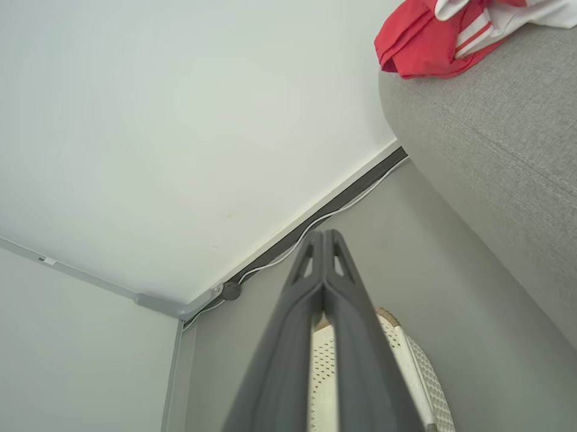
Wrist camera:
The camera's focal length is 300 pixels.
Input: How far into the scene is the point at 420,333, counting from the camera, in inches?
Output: Roughly 17.6 inches.
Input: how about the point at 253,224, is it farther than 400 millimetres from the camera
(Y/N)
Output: Y.
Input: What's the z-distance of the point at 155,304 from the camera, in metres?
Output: Roughly 0.861 metres.
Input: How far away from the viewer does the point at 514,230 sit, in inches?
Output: Roughly 7.8 inches.
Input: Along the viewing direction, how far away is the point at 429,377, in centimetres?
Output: Roughly 34.2 centimetres.
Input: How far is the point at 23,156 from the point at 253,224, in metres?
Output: Roughly 0.481 metres.
